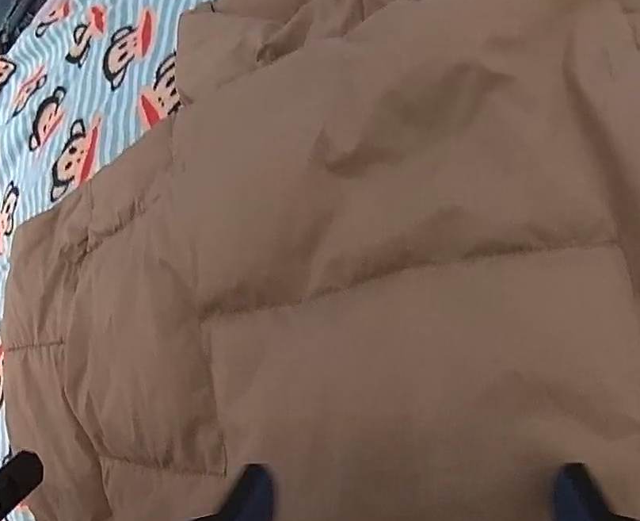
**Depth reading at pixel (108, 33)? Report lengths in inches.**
17.2 in

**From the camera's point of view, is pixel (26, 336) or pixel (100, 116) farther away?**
pixel (100, 116)

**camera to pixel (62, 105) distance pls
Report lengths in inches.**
18.1 in

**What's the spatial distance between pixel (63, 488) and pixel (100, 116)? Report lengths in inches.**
12.4 in

